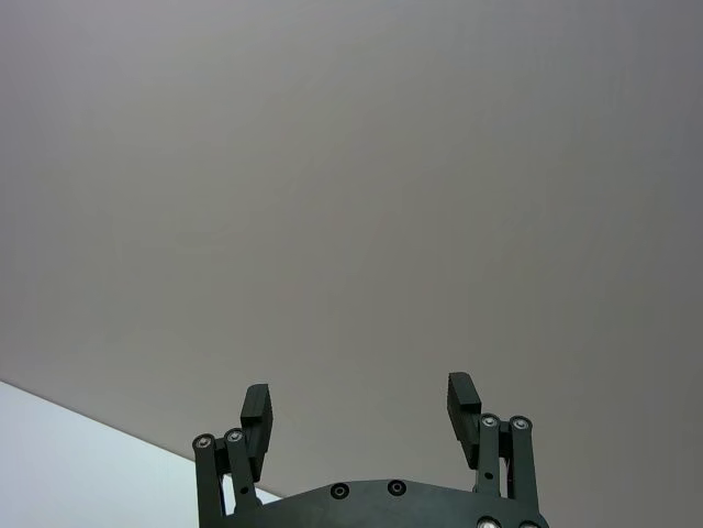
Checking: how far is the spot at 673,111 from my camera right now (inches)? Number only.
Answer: 9.9
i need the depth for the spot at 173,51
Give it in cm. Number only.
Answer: 41.1
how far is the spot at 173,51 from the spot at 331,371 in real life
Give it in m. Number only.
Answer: 0.339
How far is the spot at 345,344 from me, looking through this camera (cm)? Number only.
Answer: 38.4
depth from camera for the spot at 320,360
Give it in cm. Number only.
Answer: 39.9
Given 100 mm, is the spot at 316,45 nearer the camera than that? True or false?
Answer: false
